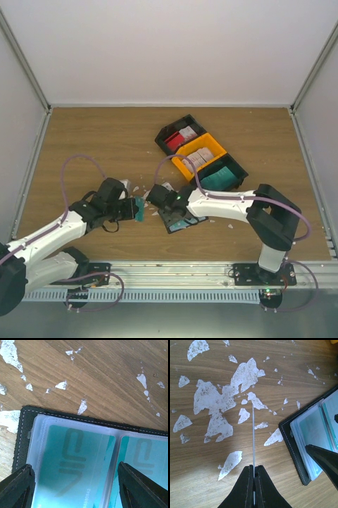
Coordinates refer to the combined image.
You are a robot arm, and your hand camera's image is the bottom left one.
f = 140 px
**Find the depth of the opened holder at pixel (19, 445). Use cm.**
about 10.3 centimeters

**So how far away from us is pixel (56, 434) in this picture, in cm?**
about 10.0 centimeters

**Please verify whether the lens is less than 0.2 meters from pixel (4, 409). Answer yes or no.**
yes

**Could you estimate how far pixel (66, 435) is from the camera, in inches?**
about 4.0 inches

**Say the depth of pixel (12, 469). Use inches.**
about 4.2 inches

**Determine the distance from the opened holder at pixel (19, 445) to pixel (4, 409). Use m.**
about 0.030 meters

